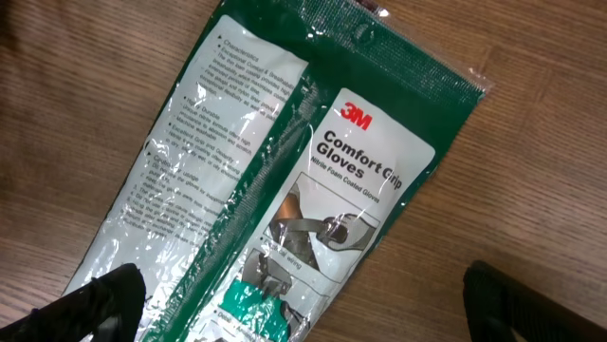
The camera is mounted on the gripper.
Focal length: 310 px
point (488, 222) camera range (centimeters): 17.6
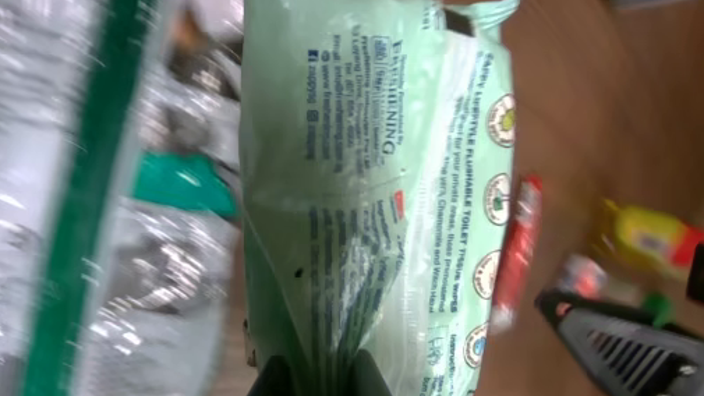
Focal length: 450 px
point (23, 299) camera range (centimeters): 15.9
